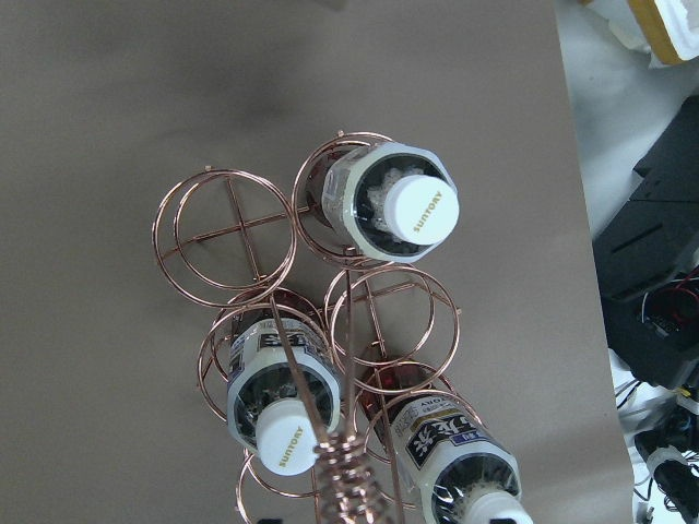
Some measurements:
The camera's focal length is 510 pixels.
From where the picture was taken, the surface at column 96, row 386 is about 43 centimetres away.
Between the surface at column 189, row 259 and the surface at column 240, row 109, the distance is 13 centimetres.
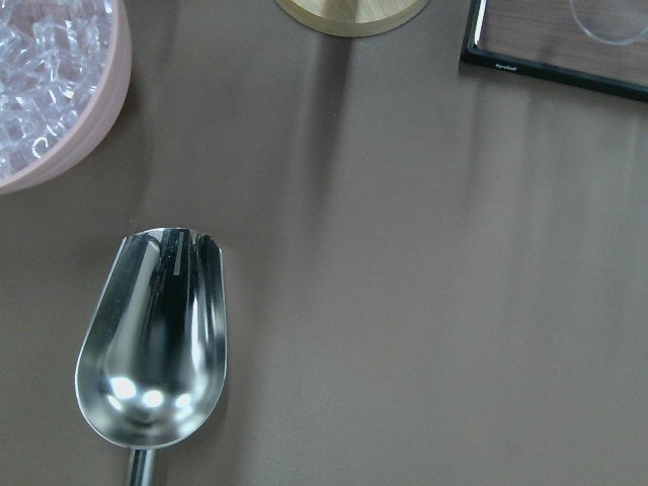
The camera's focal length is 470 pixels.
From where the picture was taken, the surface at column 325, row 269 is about 35 centimetres away.
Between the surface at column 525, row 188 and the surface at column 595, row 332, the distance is 12 centimetres.
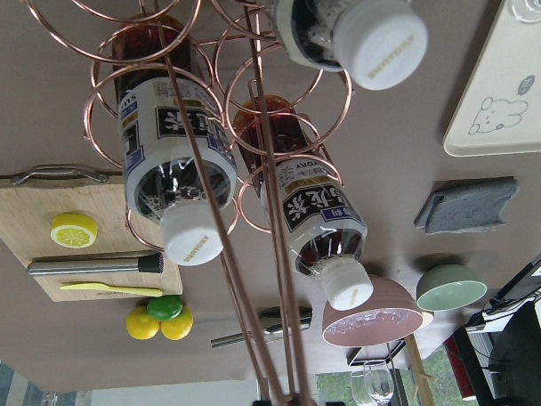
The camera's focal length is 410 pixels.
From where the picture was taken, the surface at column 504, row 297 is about 106 centimetres away.
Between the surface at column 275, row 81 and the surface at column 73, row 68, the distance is 21 centimetres.
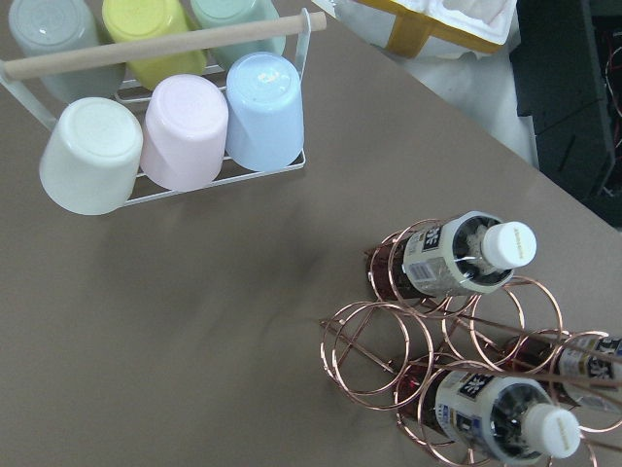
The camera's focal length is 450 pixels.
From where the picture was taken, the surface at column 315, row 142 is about 51 centimetres away.
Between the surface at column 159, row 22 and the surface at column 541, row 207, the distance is 45 centimetres.
